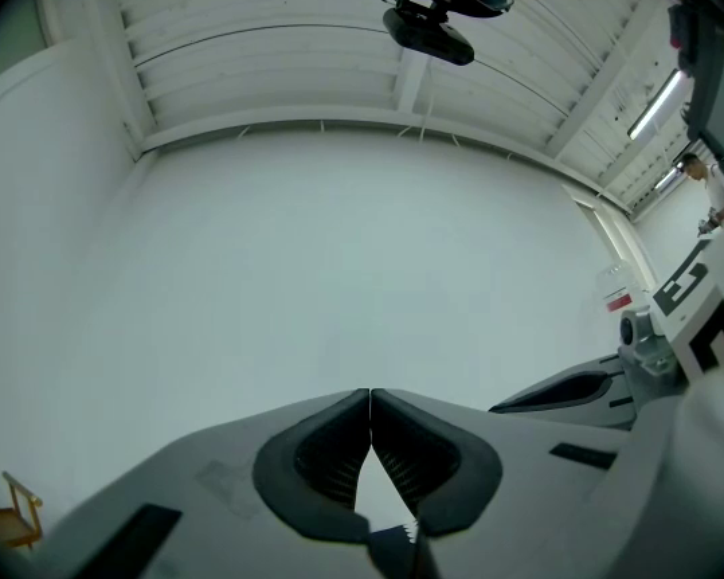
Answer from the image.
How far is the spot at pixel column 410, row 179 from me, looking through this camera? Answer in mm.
~1072 millimetres
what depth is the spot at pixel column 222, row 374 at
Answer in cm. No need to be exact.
~52 centimetres
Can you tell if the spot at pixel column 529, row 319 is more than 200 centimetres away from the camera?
No
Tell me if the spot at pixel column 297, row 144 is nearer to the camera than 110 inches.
Yes
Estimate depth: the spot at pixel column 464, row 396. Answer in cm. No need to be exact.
~58 centimetres
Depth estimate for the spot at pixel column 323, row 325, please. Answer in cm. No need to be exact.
~63 centimetres
